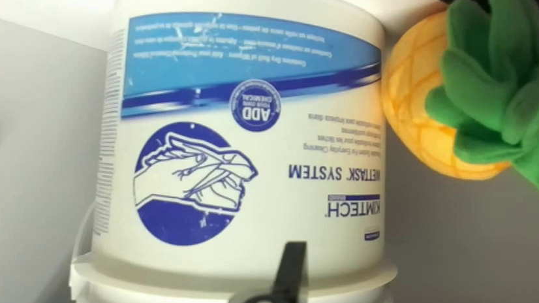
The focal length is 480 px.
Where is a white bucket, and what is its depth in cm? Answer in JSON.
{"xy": [260, 151], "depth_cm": 21.7}
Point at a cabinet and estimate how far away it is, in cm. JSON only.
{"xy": [5, 93], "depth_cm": 30.6}
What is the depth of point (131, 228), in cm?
22.5
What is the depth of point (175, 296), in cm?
21.2
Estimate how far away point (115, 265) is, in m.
0.231
